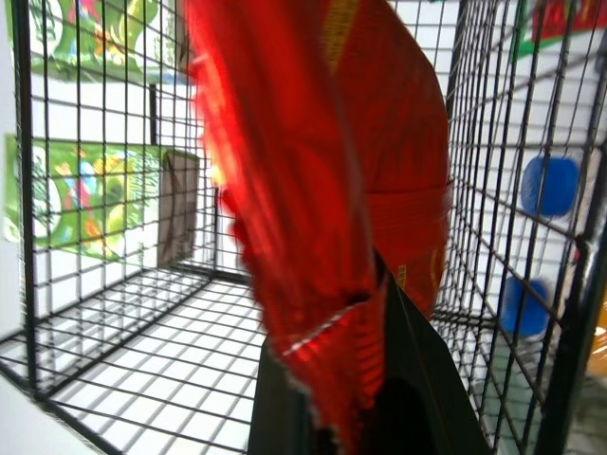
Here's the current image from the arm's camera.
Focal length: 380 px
What is the depth value of pixel (385, 147)? Reply in plain English.

Its depth is about 0.115 meters.

Find the distance between pixel (343, 50) and the camera. Reply in plain English.

Close to 0.094 meters.

For this image, determine the depth of pixel (395, 297). Reply in plain English.

Close to 0.075 meters.

Say the depth of pixel (445, 352). Reply in plain English.

Around 0.069 meters.

How far off is pixel (419, 334) from whoever took this picture? Reply in plain English.

The camera is 0.071 meters from pixel (419, 334).

what is distance between pixel (343, 50) and pixel (445, 352)
Reply in plain English.

About 0.074 meters.

Report the depth value at pixel (370, 391). Reply in plain English.

Close to 0.062 meters.

Looking at this photo, what's the depth of pixel (391, 312)? Reply in plain English.

I'd say 0.071 meters.

